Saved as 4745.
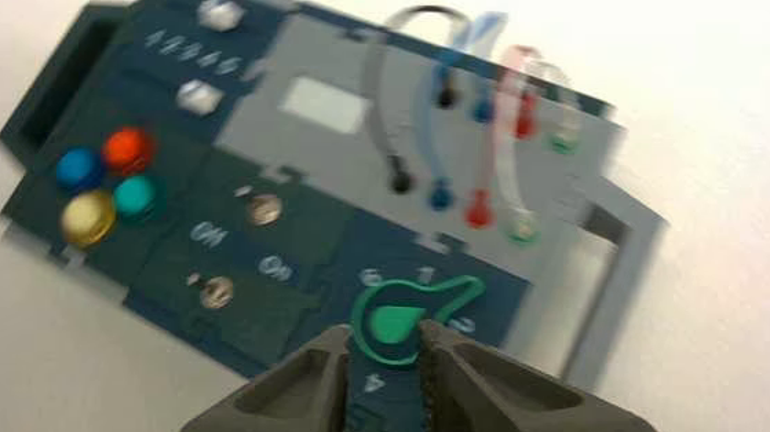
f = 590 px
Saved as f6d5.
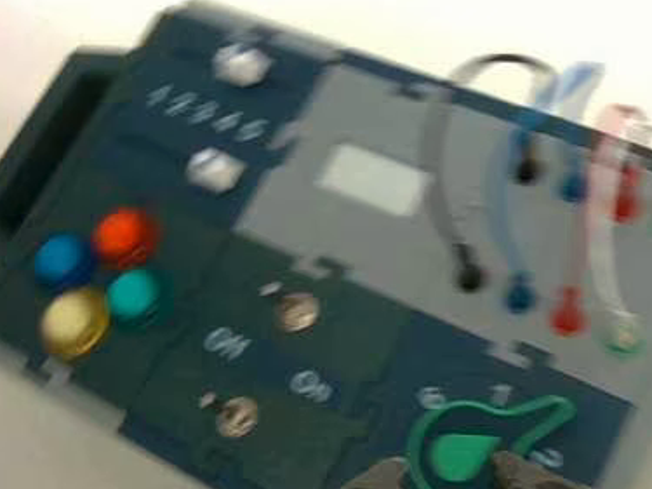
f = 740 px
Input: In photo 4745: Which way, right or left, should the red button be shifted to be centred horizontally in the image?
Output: right
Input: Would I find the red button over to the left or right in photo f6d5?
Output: left
